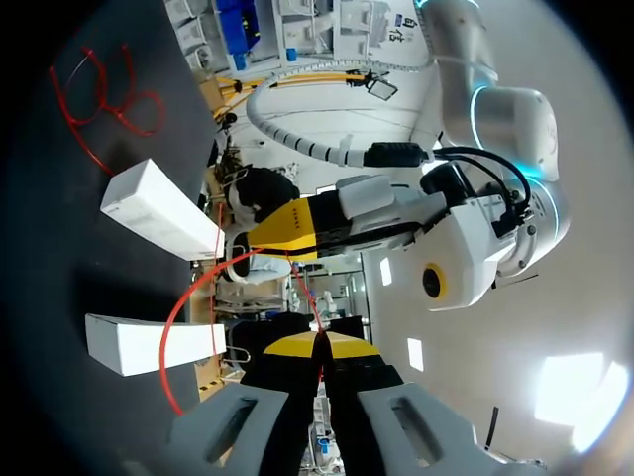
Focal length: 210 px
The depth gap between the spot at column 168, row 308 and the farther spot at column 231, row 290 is 1.77 meters.
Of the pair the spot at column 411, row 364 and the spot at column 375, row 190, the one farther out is the spot at column 411, row 364.
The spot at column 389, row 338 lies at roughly 4.40 meters from the camera.
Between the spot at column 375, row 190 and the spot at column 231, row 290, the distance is 2.31 meters.
